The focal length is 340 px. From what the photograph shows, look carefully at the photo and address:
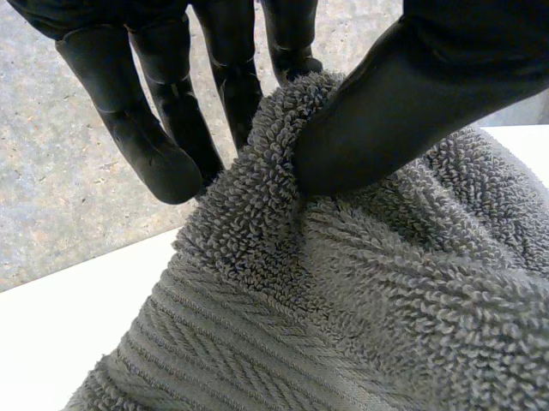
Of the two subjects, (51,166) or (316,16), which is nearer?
(51,166)

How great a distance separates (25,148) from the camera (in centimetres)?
50.9

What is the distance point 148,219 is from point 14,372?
1.029 ft

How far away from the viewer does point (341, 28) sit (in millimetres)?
700

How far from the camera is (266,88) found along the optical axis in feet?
2.155

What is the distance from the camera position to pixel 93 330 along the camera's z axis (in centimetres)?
35.7

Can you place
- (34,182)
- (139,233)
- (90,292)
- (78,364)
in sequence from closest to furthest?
(78,364) < (90,292) < (34,182) < (139,233)

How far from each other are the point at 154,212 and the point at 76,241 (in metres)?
0.134

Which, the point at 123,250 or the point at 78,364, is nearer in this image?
the point at 78,364

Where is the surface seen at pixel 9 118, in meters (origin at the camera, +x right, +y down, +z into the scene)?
(-0.394, -0.133, 0.494)

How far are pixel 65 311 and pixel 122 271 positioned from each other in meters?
0.093

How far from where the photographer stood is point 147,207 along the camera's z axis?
59.9cm

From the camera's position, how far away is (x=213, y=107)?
24.33 inches

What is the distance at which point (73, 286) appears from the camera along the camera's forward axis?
1.585 feet

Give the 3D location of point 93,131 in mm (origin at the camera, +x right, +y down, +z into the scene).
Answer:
(-295, -125, 542)

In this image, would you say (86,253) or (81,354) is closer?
(81,354)

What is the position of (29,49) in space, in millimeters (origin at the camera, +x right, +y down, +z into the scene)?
(-360, -234, 489)

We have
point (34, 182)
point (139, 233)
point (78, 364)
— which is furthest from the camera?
point (139, 233)

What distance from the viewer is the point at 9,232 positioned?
1.703ft

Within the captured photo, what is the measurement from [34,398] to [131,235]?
1.090ft

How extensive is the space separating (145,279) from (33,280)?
0.812 ft

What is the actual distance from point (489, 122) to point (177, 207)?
86.9 centimetres

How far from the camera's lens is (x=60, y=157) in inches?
20.88
